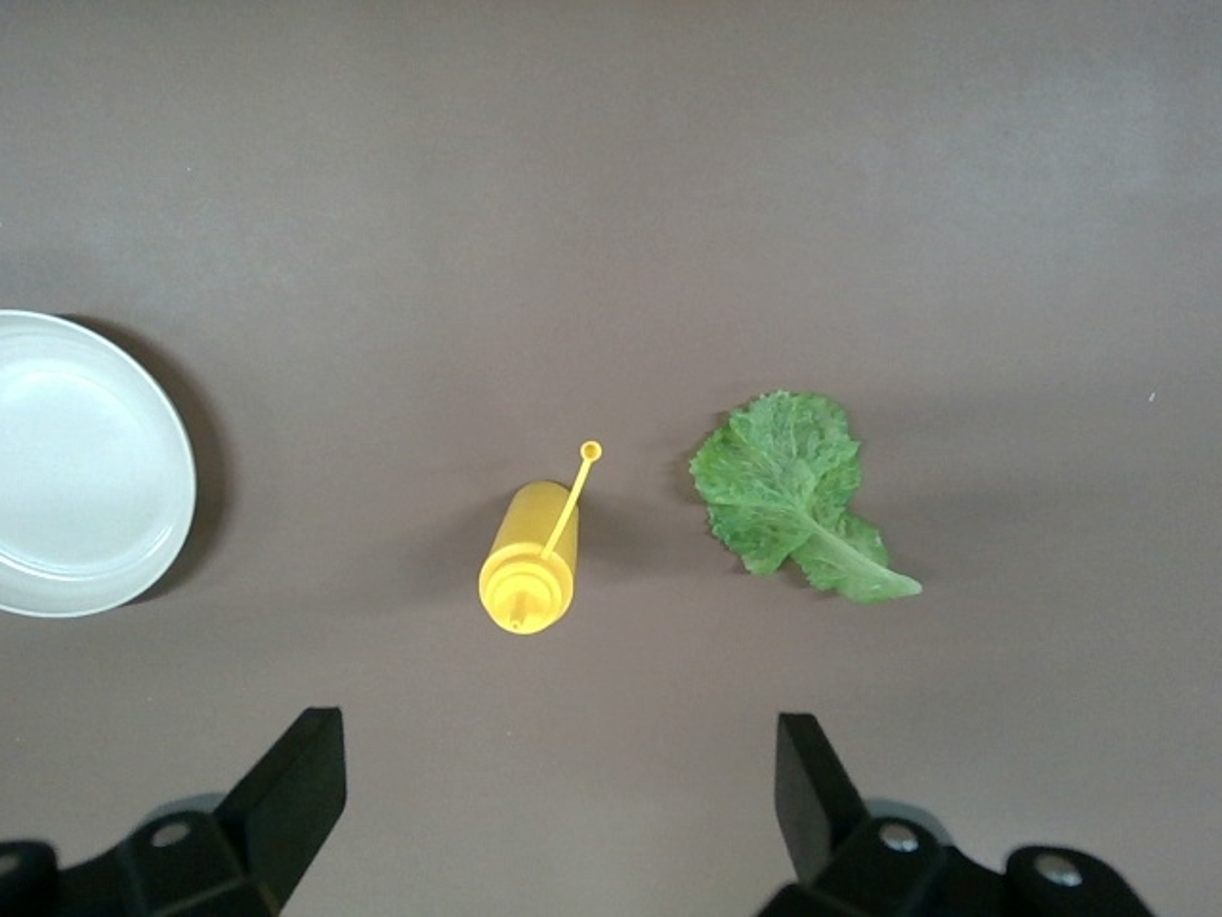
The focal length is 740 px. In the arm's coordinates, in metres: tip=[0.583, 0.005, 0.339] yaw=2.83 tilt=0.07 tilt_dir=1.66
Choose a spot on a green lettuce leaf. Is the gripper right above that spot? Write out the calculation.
Green lettuce leaf: at (778, 472)
Spot straight below the gripper: (580, 460)
Gap right in the picture ≈ 0.130 m
Gap up in the picture ≈ -0.008 m
Picture right, in the arm's axes = (cos(yaw), sin(yaw)) = (cos(2.83), sin(2.83)) = (-0.952, 0.307)
Picture up, in the arm's axes = (-sin(yaw), cos(yaw)) = (-0.307, -0.952)
Move = gap right × picture right + gap up × picture up = 0.130 × (-0.952, 0.307) + (-0.008) × (-0.307, -0.952) = (-0.121, 0.048) m
New position = tip + move = (0.583, 0.005) + (-0.121, 0.048) = (0.462, 0.053) m
Length of the move = √((-0.121)² + 0.048²) = 0.130 m
Lined up (within 0.02 m)? 0.130 ≥ 0.02, so no
